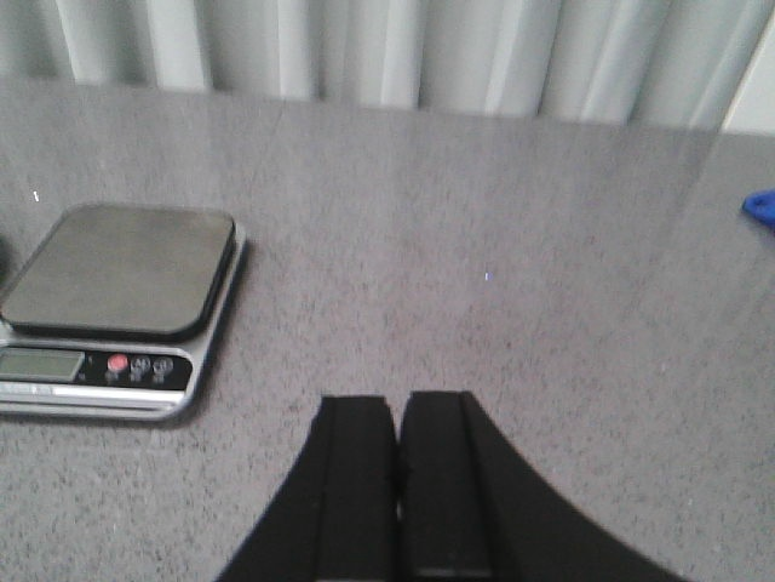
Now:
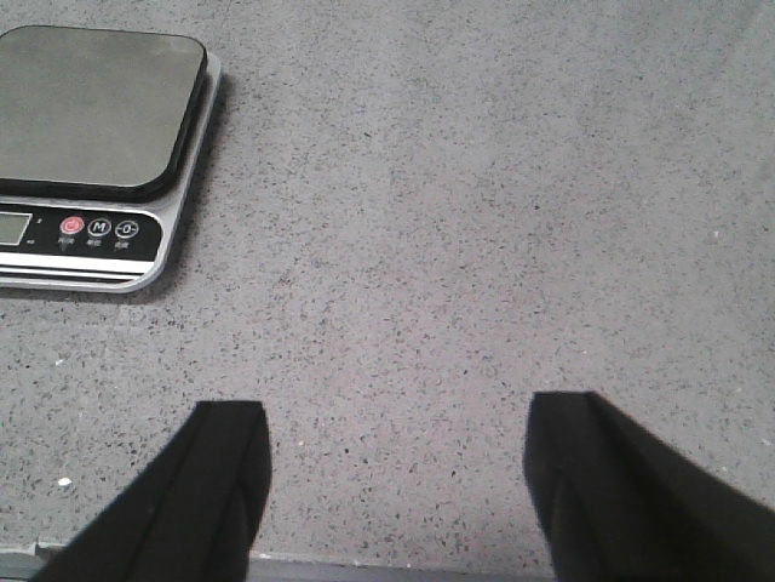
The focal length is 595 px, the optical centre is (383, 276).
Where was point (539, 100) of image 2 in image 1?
[507, 257]
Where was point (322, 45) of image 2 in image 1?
[327, 215]
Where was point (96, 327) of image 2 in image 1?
[131, 450]
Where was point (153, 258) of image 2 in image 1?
[184, 390]
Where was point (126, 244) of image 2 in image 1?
[162, 378]
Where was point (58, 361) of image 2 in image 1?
[97, 479]
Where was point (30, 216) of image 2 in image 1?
[83, 354]
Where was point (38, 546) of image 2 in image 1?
out of view
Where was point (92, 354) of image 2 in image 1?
[127, 473]
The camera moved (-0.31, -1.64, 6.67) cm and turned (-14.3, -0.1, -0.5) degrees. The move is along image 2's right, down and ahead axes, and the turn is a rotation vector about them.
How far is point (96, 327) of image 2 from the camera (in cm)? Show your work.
In image 1: (131, 450)
Lens distortion: small
Without the rotation = (131, 450) rotated by (14.3, 0.1, 0.5) degrees = (141, 295)
Shift in x = 141 - 96 = 45 px
Pixels from centre = 141 - 383 = -242 px
Depth = (focal length * move right - pixels from centre * move ahead) / shift = (595 * (-0.31) - (-242) * 6.67) / 45 = (-184.45 - (-1614.14)) / 45 = 1429.69 / 45 = 31.8 cm
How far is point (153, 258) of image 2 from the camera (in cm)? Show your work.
In image 1: (184, 390)
Lens distortion: small
Without the rotation = (184, 390) rotated by (14.3, 0.1, 0.5) degrees = (188, 238)
Shift in x = 188 - 153 = 35 px
Pixels from centre = 188 - 383 = -195 px
Depth = (focal length * move right - pixels from centre * move ahead) / shift = (595 * (-0.31) - (-195) * 6.67) / 35 = (-184.45 - (-1300.65)) / 35 = 1116.2 / 35 = 31.9 cm
